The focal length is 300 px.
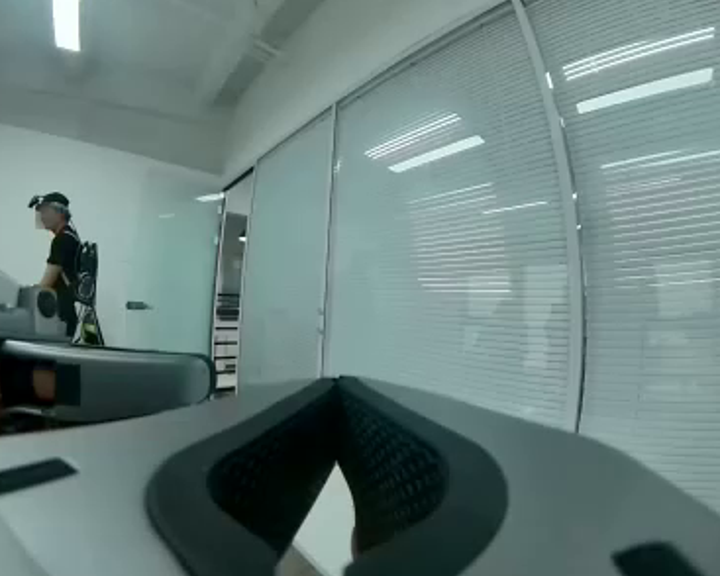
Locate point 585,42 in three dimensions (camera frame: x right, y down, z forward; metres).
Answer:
(0.761, -0.769, 0.629)

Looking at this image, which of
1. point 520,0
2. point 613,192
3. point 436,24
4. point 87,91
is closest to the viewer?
point 613,192

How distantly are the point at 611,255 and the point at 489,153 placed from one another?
51.6cm

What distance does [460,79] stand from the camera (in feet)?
3.232

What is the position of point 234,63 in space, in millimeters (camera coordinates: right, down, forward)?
(-1279, -2238, 2319)

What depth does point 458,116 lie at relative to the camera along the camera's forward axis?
100.2cm

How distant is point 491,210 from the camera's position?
3.033 feet

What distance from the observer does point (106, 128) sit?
2233 millimetres

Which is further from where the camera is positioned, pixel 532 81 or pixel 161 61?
pixel 161 61

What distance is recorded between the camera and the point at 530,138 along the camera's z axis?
0.809 meters

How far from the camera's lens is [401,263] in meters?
1.198

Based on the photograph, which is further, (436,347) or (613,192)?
(436,347)

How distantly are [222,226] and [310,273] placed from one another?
2.004m

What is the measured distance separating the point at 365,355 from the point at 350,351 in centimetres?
10.1

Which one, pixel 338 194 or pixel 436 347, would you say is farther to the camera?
pixel 338 194

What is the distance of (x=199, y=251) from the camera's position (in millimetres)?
2936

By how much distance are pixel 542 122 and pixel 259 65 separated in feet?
10.115

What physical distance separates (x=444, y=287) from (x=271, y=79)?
264.8cm

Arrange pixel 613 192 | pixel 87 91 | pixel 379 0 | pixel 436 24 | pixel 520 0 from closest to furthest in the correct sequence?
pixel 613 192 < pixel 520 0 < pixel 436 24 < pixel 379 0 < pixel 87 91

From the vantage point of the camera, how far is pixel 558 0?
0.653 meters

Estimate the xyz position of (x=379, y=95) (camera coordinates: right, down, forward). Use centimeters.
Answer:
(10.9, -98.6, 131.8)

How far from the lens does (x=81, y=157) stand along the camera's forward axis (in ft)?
6.869

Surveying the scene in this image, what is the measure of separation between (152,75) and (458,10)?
11.262 feet
